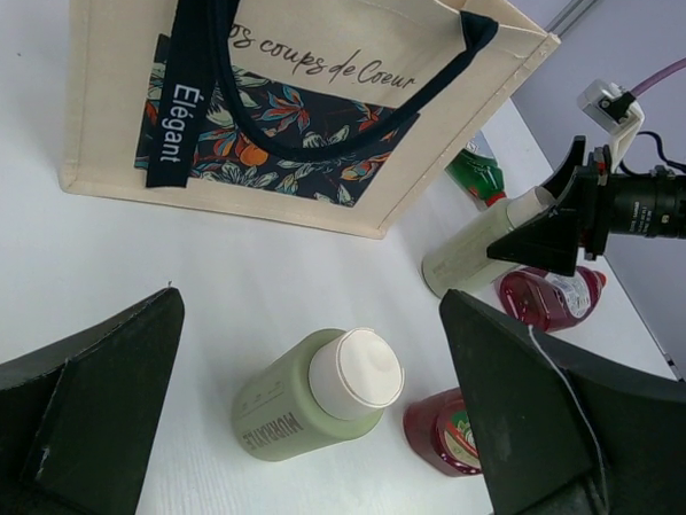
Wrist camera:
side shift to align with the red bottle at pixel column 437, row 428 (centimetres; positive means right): 10.3
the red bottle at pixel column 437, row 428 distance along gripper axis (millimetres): 47
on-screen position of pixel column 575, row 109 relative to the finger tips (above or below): above
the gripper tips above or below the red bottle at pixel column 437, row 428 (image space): above
